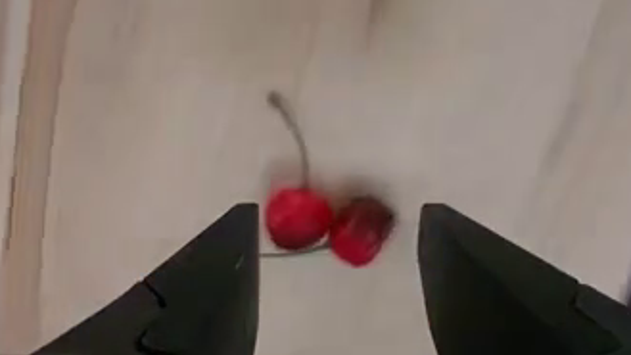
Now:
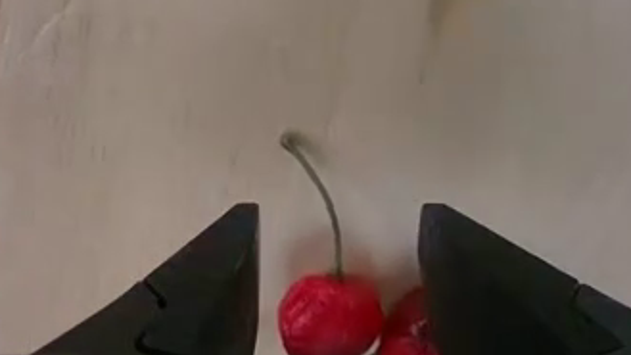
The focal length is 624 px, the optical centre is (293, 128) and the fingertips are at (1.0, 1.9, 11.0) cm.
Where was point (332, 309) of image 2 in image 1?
[300, 212]
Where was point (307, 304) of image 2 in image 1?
[284, 207]
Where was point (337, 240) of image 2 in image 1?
[305, 168]
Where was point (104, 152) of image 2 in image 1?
[144, 107]
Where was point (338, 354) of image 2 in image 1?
[303, 239]
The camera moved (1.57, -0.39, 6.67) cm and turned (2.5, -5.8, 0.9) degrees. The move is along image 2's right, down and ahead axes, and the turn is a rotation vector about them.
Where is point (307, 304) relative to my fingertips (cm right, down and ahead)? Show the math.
Match in image 1: (284, 207)
Lens distortion: small
With the camera's turn undone = (284, 207) rotated by (-2.5, 5.8, -0.9) degrees = (349, 235)
Shift in y = 235 - 304 = -69 px
Pixels from centre = 235 - 128 = 107 px
Depth = (focal length × move down - pixels from centre × move ahead) / shift = (624 × (-0.39) - 107 × 6.67) / (-69) = (-243.36 - 713.69) / (-69) = -957.05 / (-69) = 13.9 cm
Right of the camera = (x - centre x) × depth / focal length = (307 - 293) × 13.9 / 624 = 0.3 cm
Down from the camera = (y - centre y) × depth / focal length = (304 - 128) × 13.9 / 624 = 3.9 cm
From the fingertips = (right, down, depth) - fingertips = (0.3, 3.9, 13.9) - (1.0, 1.9, 11.0) = (-0.7, 2.0, 2.9) cm
Between the fingers? no
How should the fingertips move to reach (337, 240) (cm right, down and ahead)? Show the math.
Match in image 1: (305, 168)
Lens distortion: small
With the camera's turn undone = (305, 168) rotated by (-2.5, 5.8, -0.9) degrees = (370, 195)
Shift in y = 195 - 240 = -45 px
Pixels from centre = 195 - 128 = 67 px
Depth = (focal length × move down - pixels from centre × move ahead) / shift = (624 × (-0.39) - 67 × 6.67) / (-45) = (-243.36 - 446.89) / (-45) = -690.25 / (-45) = 15.3 cm
Right of the camera = (x - centre x) × depth / focal length = (337 - 293) × 15.3 / 624 = 1.1 cm
Down from the camera = (y - centre y) × depth / focal length = (240 - 128) × 15.3 / 624 = 2.7 cm
From the fingertips = (right, down, depth) - fingertips = (1.1, 2.7, 15.3) - (1.0, 1.9, 11.0) = (0.1, 0.8, 4.3) cm
Between the fingers? no
